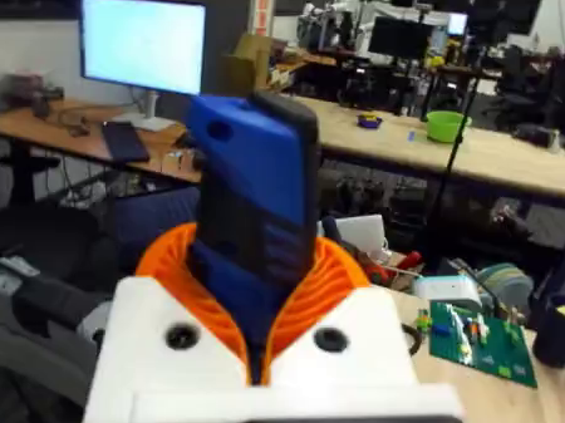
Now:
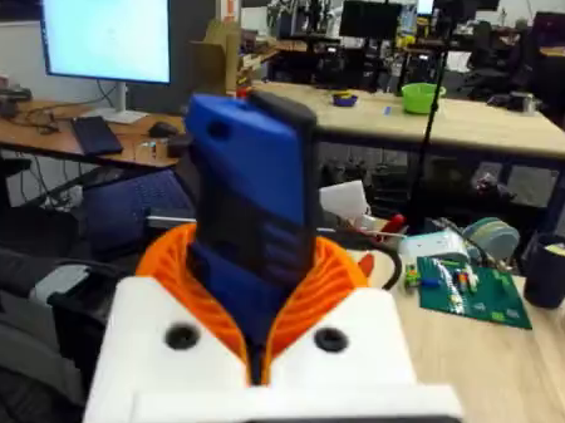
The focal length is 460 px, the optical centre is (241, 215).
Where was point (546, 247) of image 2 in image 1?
[558, 309]
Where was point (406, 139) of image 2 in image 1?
[427, 168]
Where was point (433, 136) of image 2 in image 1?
[455, 168]
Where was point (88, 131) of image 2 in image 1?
[117, 136]
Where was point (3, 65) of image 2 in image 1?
[39, 63]
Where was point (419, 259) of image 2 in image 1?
[433, 303]
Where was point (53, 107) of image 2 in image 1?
[84, 108]
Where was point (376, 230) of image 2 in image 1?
[391, 265]
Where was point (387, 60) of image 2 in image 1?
[414, 79]
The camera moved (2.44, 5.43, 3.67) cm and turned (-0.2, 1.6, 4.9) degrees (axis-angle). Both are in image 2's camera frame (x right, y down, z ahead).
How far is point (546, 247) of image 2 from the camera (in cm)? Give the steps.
In image 1: (558, 309)
Lens distortion: small
Without the rotation = (558, 309) rotated by (0.2, -1.6, -4.9) degrees = (546, 279)
Shift in y = 279 − 247 = 32 px
Pixels from centre = 279 − 215 = 64 px
Depth = (focal length × move down − pixels from centre × move ahead) / shift = (460 × 5.43 − 64 × 3.67) / 32 = (2497.8 − 234.88) / 32 = 2262.92 / 32 = 70.7 cm
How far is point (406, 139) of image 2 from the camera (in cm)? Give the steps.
In image 1: (427, 168)
Lens distortion: small
Without the rotation = (427, 168) rotated by (0.2, -1.6, -4.9) degrees = (408, 152)
Shift in y = 152 − 139 = 13 px
Pixels from centre = 152 − 215 = -63 px
Depth = (focal length × move down − pixels from centre × move ahead) / shift = (460 × 5.43 − (-63) × 3.67) / 13 = (2497.8 − (-231.21)) / 13 = 2729.01 / 13 = 209.9 cm
